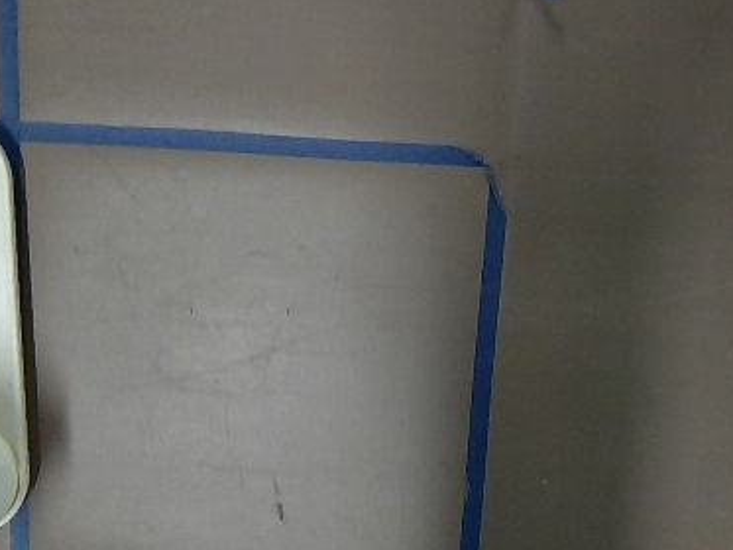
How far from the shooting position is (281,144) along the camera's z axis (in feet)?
1.47

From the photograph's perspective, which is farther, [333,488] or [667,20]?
[333,488]

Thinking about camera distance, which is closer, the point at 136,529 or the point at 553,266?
the point at 553,266

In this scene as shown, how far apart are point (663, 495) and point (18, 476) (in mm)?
336

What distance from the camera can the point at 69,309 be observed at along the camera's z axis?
47.0 cm

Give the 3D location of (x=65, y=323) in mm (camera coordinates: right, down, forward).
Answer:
(-152, 25, 471)

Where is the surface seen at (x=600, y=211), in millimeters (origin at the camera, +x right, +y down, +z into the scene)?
(116, -32, 447)

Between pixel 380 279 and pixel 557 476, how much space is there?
5.50 inches

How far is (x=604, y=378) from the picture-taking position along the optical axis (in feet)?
1.51

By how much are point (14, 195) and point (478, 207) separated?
22.9 cm

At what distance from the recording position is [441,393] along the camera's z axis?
467mm

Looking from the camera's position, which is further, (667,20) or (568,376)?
(568,376)

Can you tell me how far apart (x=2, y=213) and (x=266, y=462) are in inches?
7.11

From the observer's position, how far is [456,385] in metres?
0.47

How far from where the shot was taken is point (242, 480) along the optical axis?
0.48 metres

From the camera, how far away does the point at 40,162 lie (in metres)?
0.46

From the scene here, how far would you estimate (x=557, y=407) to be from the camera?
18.29 inches

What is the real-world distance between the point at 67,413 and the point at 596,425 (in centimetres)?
27.4

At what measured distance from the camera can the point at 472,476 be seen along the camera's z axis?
47.4cm

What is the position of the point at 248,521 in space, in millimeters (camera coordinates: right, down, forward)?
(-63, 131, 485)

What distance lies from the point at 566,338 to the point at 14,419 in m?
0.29
